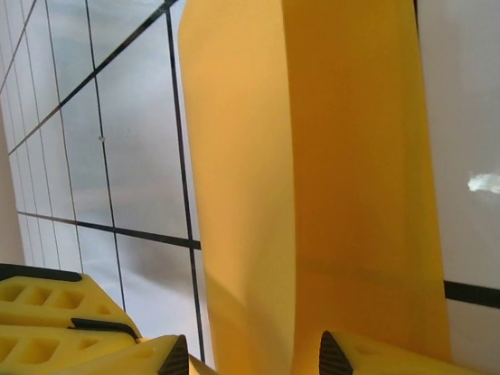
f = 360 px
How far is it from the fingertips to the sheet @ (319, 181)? 1.9 in.
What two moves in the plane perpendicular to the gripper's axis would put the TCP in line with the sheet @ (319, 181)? Right by 0.7 in, up by 1.6 in.
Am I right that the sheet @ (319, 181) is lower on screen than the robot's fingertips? No.
